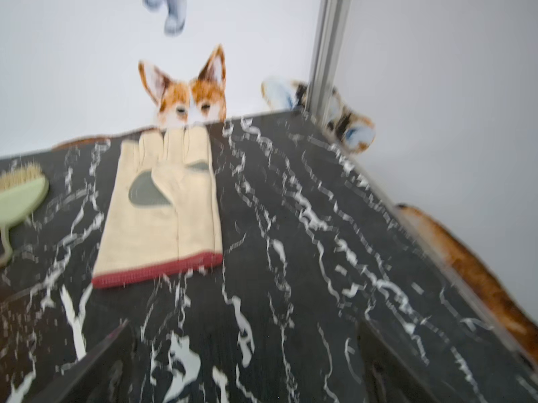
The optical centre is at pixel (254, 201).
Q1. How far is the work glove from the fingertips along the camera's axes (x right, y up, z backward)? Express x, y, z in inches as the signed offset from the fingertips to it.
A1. (-4.1, 1.4, -7.0)

